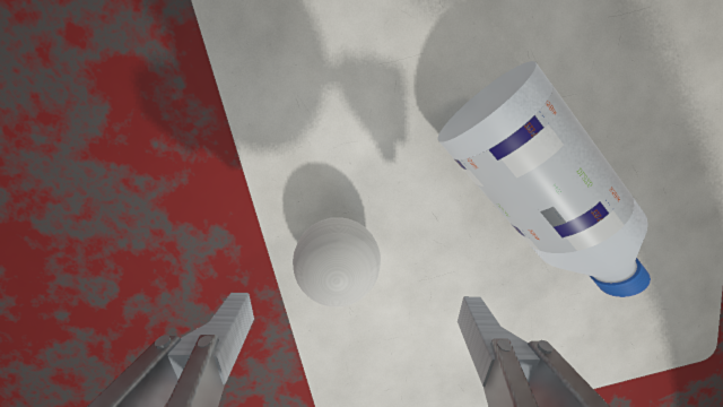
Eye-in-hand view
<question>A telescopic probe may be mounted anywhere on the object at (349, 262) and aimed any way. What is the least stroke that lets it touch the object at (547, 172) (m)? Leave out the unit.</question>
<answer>0.071</answer>
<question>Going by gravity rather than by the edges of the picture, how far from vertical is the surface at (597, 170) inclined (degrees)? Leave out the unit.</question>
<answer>69</answer>
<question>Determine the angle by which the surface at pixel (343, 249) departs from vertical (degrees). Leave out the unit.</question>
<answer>52</answer>
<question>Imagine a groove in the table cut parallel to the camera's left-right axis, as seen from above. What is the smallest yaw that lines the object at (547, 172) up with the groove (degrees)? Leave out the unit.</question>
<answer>45</answer>
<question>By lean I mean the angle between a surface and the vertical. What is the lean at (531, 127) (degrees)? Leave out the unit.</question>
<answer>84</answer>
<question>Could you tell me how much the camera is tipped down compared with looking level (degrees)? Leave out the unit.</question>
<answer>77</answer>
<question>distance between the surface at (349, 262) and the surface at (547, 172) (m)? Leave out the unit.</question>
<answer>0.115</answer>
